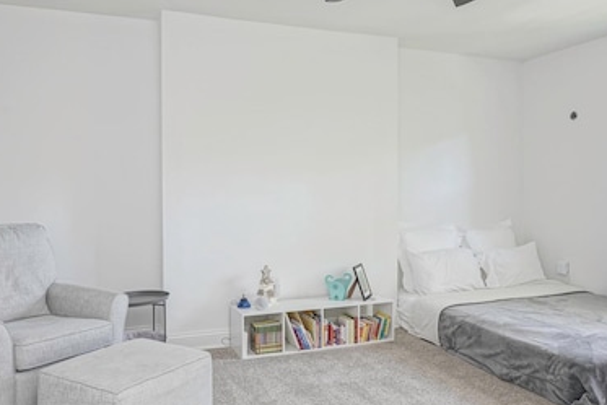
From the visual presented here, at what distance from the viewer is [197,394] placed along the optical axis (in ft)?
7.34

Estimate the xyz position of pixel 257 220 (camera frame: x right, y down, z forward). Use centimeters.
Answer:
(-35, 14, 377)

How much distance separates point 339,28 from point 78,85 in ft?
6.61

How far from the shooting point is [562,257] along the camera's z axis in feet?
15.0

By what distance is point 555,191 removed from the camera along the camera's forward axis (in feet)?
15.2

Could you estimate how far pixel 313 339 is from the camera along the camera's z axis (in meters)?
3.64

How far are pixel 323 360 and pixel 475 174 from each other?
2.47 meters

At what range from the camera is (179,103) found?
352 centimetres

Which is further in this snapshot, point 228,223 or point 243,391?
point 228,223

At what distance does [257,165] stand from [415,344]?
6.02 feet

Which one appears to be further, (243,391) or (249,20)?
(249,20)

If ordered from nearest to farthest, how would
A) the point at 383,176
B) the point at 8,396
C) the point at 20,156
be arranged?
1. the point at 8,396
2. the point at 20,156
3. the point at 383,176

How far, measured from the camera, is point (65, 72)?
11.4 feet

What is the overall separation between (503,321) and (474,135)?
208cm

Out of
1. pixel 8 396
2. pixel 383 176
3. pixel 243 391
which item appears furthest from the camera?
pixel 383 176

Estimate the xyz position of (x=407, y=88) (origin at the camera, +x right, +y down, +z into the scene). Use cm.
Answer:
(94, -103, 448)

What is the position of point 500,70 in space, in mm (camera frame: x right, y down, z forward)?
(1931, -1295, 4875)

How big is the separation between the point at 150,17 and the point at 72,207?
1512mm

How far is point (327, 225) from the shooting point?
3990 mm

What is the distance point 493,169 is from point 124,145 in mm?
3443

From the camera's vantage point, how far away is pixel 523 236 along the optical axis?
495 centimetres

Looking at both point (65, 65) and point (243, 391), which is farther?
point (65, 65)

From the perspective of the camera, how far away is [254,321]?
11.8 ft
